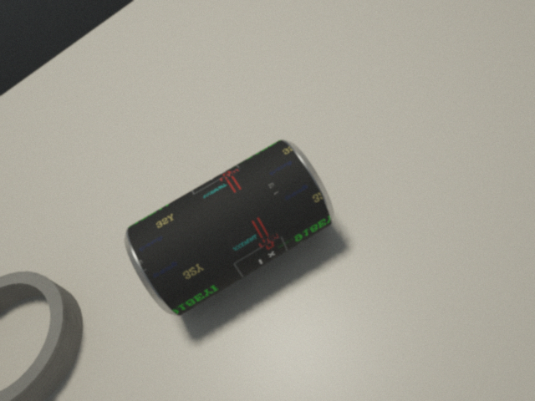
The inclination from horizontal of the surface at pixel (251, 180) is 2 deg.
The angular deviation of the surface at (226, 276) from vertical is 4 deg.
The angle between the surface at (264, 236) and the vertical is 27 deg.
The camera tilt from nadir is 36 deg.
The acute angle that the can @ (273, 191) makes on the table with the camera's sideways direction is 28 deg.
